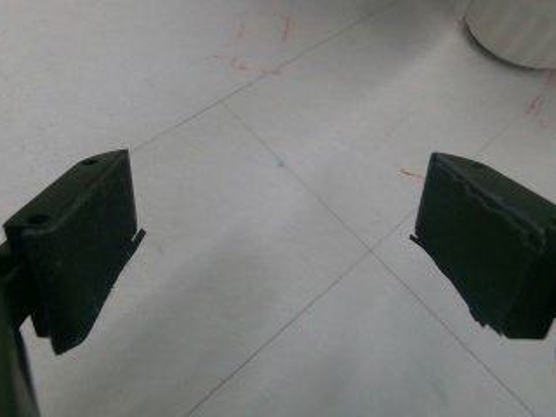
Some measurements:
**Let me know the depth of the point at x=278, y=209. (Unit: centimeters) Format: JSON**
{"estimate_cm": 15.0}

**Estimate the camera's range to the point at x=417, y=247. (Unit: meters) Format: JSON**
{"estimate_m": 0.149}

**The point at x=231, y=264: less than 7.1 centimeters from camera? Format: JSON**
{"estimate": false}

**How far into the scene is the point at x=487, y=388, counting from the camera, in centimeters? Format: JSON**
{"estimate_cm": 12.9}

